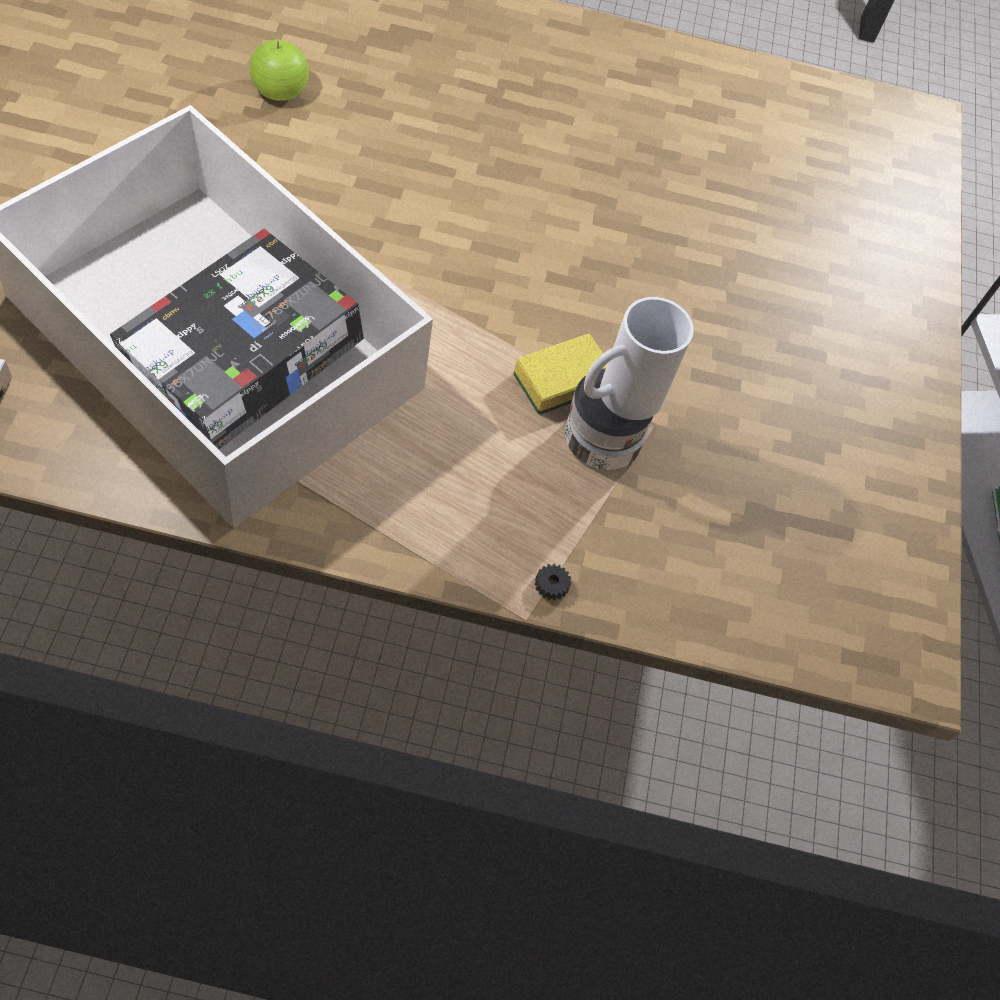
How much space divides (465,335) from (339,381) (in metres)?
0.240

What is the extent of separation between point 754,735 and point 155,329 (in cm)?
112.1

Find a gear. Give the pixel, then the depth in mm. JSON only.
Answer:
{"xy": [552, 588], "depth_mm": 1150}

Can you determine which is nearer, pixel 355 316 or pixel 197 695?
pixel 355 316

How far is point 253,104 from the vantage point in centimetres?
144.6

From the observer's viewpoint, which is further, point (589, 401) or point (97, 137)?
point (97, 137)

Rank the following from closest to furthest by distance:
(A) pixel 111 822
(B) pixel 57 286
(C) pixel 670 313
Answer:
(A) pixel 111 822 < (C) pixel 670 313 < (B) pixel 57 286

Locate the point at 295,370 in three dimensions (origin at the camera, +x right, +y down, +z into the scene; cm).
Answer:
(-20.5, -13.0, 117.1)

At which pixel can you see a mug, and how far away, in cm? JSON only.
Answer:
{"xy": [640, 366], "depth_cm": 111.8}

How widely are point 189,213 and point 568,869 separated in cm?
94.4

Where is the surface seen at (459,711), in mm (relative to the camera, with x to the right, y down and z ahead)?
(-62, 321, 1772)

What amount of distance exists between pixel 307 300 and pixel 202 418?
0.170 m

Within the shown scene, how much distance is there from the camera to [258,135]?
1.421 metres

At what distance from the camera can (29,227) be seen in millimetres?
1204

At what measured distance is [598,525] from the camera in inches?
47.54

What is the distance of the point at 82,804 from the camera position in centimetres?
79.7

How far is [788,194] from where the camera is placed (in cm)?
148.8

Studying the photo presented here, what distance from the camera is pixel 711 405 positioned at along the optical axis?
130.4cm

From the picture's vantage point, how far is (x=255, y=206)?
1.283 m
